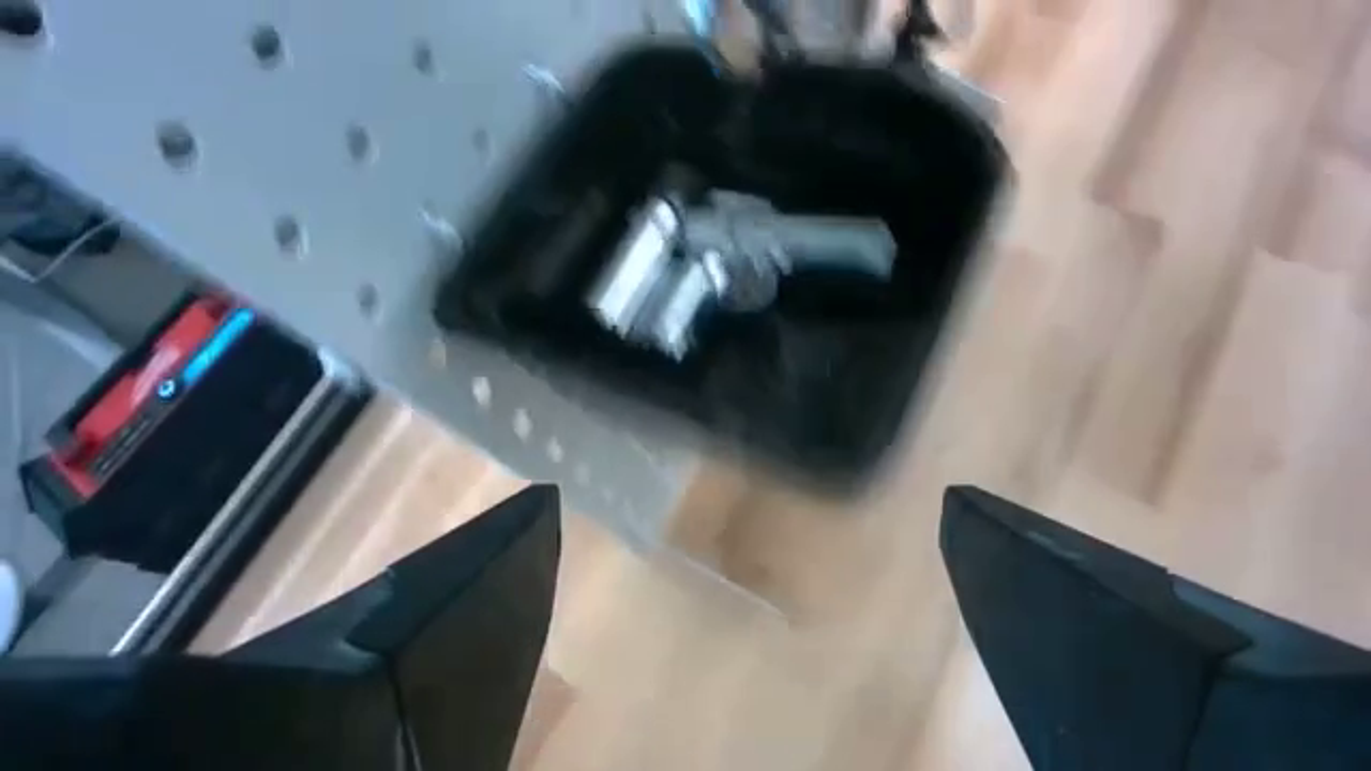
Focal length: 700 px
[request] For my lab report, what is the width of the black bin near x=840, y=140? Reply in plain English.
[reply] 11.5 cm
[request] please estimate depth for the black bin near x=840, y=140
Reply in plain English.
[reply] Approximately 18.0 cm.
